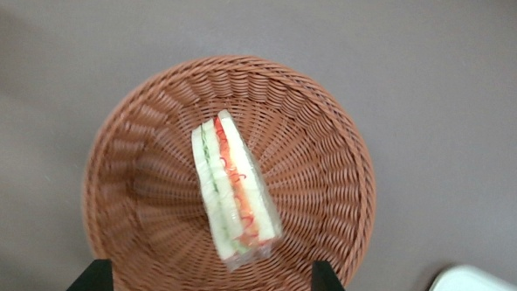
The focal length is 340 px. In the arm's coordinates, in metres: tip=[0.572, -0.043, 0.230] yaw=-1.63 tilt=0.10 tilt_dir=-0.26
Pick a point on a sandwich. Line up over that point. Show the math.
Sandwich: at (233, 192)
Where the gripper would land: (221, 212)
Gap right in the picture ~ 0.010 m
Gap up in the picture ~ 0.016 m
Picture right, in the arm's axes = (cos(yaw), sin(yaw)) = (cos(-1.63), sin(-1.63)) = (-0.059, -0.998)
Picture up, in the arm's axes = (-sin(yaw), cos(yaw)) = (0.998, -0.059)
Move = gap right * picture right + gap up * picture up = 0.010 * (-0.059, -0.998) + 0.016 * (0.998, -0.059) = (0.015, -0.011) m
Target = tip + move = (0.572, -0.043) + (0.015, -0.011) = (0.587, -0.054) m
Distance to move = sqrt(0.015**2 + (-0.011)**2) = 0.019 m
Already lined up (within 0.02 m)? 0.019 < 0.02, so yes
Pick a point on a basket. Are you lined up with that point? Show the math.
Basket: at (134, 232)
Where the gripper would land: (221, 212)
Gap right in the picture ~ -0.101 m
Gap up in the picture ~ -0.043 m
Picture right, in the arm's axes = (cos(yaw), sin(yaw)) = (cos(-1.63), sin(-1.63)) = (-0.059, -0.998)
Picture up, in the arm's axes = (-sin(yaw), cos(yaw)) = (0.998, -0.059)
Move = gap right * picture right + gap up * picture up = -0.101 * (-0.059, -0.998) + (-0.043) * (0.998, -0.059) = (-0.037, 0.103) m
Target = tip + move = (0.572, -0.043) + (-0.037, 0.103) = (0.535, 0.060) m
Distance to move = sqrt((-0.037)**2 + 0.103**2) = 0.109 m
Lined up (within 0.02 m)? 0.109 >= 0.02, so no
